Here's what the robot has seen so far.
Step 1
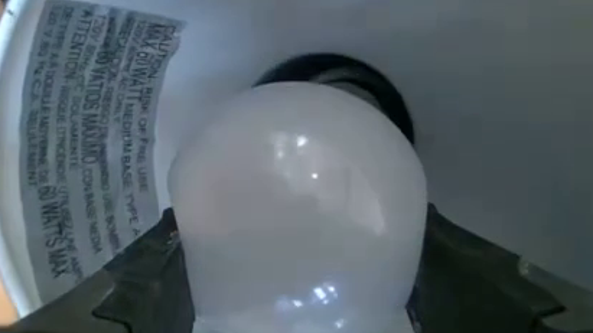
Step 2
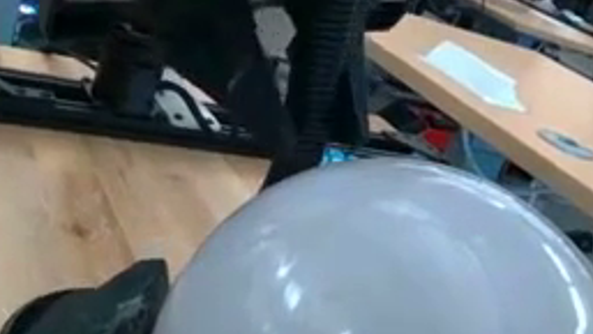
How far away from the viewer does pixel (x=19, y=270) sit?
about 437 mm
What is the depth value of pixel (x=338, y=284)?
about 82 mm
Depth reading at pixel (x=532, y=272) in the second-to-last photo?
about 76 mm
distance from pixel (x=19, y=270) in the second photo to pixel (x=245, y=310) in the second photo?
about 389 mm
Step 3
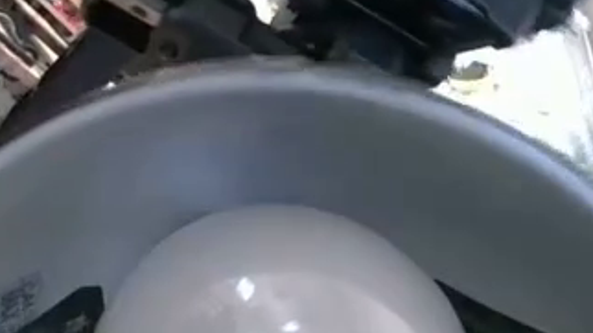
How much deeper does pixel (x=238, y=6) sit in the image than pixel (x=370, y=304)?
about 96 mm
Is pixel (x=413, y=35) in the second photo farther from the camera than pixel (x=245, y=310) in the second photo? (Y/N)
Y
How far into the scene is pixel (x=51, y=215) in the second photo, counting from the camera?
about 505 mm
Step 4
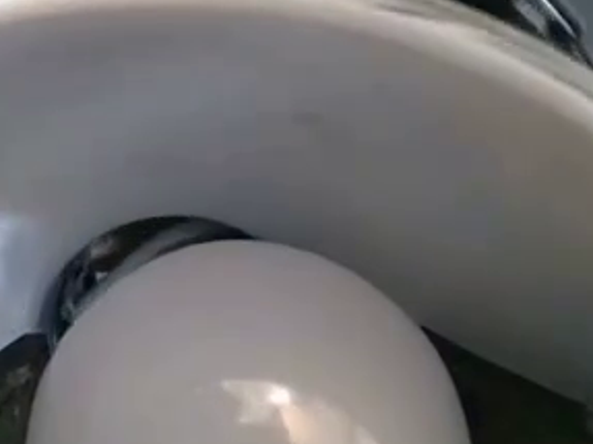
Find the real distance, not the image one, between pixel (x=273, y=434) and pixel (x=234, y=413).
about 5 mm
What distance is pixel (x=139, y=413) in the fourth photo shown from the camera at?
about 73 mm
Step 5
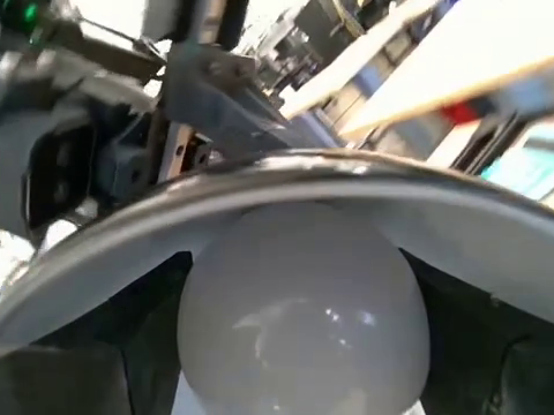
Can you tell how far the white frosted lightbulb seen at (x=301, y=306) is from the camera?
about 77 mm
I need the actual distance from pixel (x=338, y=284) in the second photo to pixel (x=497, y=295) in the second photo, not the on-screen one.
about 17 mm
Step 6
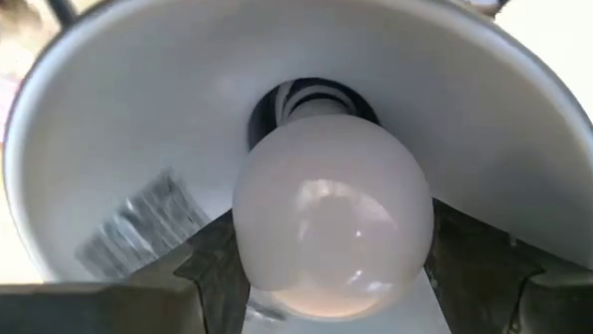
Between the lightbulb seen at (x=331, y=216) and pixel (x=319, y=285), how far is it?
about 17 mm
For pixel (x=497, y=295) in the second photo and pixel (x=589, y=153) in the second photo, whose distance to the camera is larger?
pixel (x=589, y=153) in the second photo
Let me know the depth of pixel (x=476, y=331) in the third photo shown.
about 89 mm
